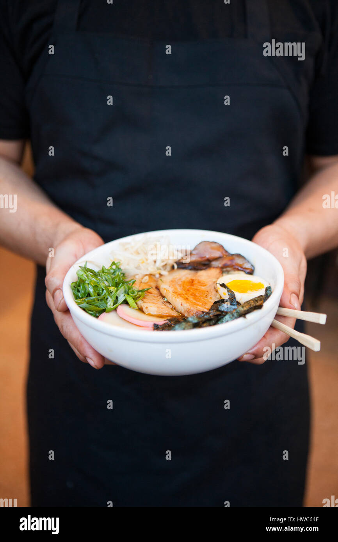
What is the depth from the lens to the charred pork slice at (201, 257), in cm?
62.1
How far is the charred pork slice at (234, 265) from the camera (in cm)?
60.6
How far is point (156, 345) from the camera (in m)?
0.504
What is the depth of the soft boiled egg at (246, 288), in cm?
58.0
